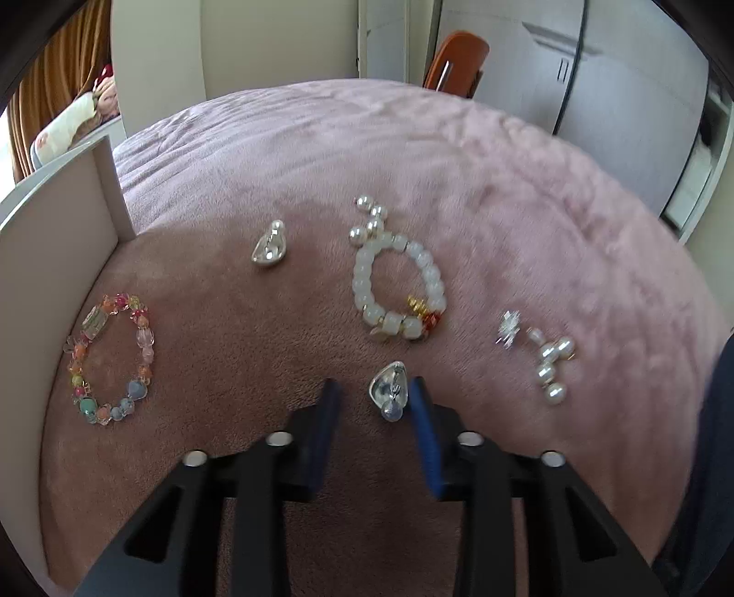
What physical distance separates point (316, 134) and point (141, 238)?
0.213 metres

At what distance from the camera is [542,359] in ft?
0.441

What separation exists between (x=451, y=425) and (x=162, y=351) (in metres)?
0.136

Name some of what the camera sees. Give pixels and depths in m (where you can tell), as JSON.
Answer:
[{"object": "pearl strand", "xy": [379, 212]}, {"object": "colourful bead bracelet", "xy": [110, 358]}, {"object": "white bead bracelet", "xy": [398, 294]}, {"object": "pink blanket", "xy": [321, 152], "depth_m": 0.235}, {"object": "sparkly stud", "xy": [508, 332], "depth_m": 0.143}, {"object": "white box wall", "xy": [55, 257]}]

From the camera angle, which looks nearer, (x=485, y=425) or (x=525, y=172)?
(x=485, y=425)

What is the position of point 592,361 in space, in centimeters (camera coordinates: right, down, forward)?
(13.7, 2.7, 13.2)

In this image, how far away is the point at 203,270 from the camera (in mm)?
146

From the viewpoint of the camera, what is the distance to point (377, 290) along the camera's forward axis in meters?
0.152

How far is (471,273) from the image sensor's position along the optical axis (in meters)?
0.164

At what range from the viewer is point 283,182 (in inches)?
7.97

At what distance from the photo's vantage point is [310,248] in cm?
16.2

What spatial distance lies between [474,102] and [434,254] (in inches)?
17.25

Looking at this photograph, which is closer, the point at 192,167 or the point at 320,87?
the point at 192,167

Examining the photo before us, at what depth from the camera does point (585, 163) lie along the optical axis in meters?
0.258

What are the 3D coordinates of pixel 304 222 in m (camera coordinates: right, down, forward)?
(-0.043, -0.062, 0.174)

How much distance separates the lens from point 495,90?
1.066 meters

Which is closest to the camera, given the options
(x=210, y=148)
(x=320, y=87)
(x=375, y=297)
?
(x=375, y=297)

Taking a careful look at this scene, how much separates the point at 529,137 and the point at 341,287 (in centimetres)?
37.2
